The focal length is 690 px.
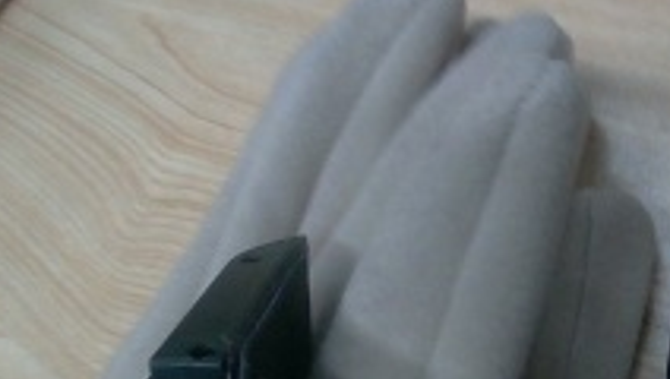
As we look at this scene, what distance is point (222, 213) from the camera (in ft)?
0.48

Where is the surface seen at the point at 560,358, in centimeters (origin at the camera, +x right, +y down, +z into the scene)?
(3.1, 2.3, 9.0)

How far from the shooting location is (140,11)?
225mm

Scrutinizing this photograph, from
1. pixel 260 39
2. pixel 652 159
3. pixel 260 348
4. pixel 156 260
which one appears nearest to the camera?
pixel 260 348

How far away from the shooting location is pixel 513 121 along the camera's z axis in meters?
0.10

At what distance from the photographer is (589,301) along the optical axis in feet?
0.30

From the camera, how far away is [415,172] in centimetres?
10.4

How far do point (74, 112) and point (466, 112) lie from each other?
0.14m

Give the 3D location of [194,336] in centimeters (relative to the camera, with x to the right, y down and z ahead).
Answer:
(-1.5, 1.6, 7.3)

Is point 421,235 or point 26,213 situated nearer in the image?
point 421,235

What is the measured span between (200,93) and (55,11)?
0.281 feet

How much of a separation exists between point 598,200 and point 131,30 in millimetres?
164

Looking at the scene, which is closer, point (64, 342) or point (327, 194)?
point (327, 194)

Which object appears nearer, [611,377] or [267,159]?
[611,377]

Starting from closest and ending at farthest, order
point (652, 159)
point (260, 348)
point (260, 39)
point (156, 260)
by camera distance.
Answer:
point (260, 348), point (652, 159), point (156, 260), point (260, 39)

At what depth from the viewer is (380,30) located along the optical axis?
0.14 m

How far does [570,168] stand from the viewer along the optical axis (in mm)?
98

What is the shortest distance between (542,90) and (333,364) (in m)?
0.05

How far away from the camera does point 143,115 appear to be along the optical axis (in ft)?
0.65

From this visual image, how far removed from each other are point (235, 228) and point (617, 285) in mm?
71

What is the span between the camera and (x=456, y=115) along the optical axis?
0.11m

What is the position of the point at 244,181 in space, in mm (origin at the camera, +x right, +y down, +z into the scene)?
(-17, -1, 141)

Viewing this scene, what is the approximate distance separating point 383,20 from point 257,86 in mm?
51
